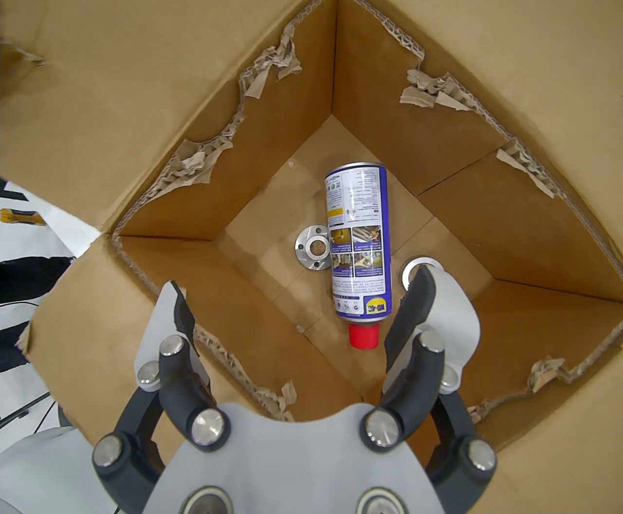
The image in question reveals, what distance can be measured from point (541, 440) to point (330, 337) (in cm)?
20.8

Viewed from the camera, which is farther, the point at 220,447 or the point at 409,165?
the point at 409,165

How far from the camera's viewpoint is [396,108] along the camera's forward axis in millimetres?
192

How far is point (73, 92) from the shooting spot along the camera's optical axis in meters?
0.142

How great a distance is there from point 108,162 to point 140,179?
0.085 feet

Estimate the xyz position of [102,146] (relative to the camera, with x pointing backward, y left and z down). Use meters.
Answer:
(-0.146, 0.132, -0.075)

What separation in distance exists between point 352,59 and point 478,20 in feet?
0.304

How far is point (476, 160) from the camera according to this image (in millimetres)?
168

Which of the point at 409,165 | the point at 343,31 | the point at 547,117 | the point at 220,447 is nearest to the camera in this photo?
the point at 220,447

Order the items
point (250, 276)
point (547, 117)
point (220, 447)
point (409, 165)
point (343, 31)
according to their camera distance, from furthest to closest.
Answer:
1. point (250, 276)
2. point (409, 165)
3. point (343, 31)
4. point (547, 117)
5. point (220, 447)

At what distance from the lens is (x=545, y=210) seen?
150mm

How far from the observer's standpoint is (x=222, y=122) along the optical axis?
0.163 meters

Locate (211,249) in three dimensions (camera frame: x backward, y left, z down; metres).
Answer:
(-0.295, 0.118, -0.013)

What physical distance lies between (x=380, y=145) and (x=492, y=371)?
243 millimetres

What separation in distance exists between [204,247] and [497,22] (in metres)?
0.310

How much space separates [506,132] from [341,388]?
0.285 metres

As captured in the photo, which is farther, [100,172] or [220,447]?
[100,172]

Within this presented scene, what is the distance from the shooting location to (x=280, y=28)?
5.35 inches

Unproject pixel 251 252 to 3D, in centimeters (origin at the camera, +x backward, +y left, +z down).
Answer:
(-31.5, 7.2, -1.0)

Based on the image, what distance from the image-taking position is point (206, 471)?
0.168ft

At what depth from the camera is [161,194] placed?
0.542 feet

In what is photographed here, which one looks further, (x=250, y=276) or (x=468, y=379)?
(x=250, y=276)

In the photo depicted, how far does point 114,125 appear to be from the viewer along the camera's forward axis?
0.474 feet
